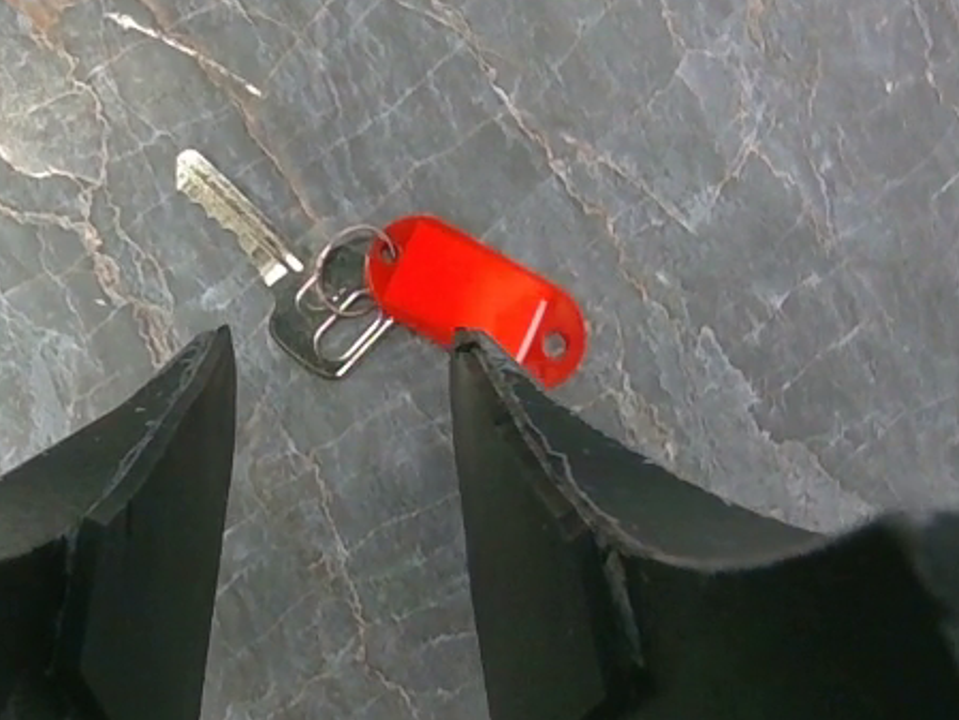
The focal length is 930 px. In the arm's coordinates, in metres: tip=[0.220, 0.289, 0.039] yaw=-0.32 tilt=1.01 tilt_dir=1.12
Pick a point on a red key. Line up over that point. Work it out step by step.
Red key: pixel (447, 285)
Spot straight below the gripper: (311, 348)
Error right in the image: about 0.025 m
Error up in the image: about 0.013 m
Image right, in the arm's axes = (cos(yaw), sin(yaw)) = (cos(-0.32), sin(-0.32)) = (0.949, -0.315)
Image up, in the arm's axes = (-sin(yaw), cos(yaw)) = (0.315, 0.949)
Move = error right * image right + error up * image up = 0.025 * (0.949, -0.315) + 0.013 * (0.315, 0.949) = (0.028, 0.004) m
Target = tip + move = (0.220, 0.289) + (0.028, 0.004) = (0.248, 0.293) m
Length of the move = sqrt(0.028^2 + 0.004^2) = 0.028 m
Already lined up (within 0.02 m)? 0.028 >= 0.02, so no
